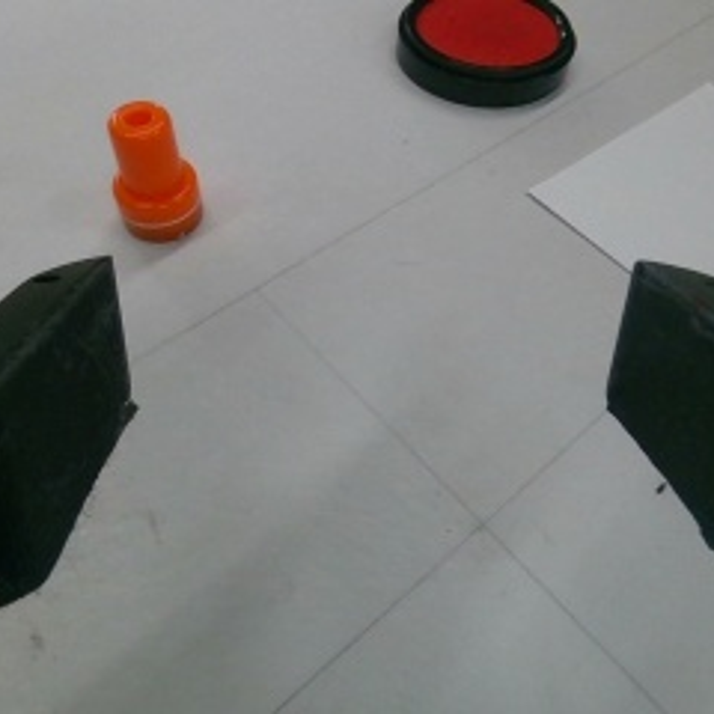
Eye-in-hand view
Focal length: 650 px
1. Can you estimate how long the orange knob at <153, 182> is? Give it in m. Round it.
0.04m
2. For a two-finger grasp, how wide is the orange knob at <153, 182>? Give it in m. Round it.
0.02m
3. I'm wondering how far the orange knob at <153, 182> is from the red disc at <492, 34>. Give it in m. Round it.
0.15m
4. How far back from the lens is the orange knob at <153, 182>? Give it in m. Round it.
0.19m
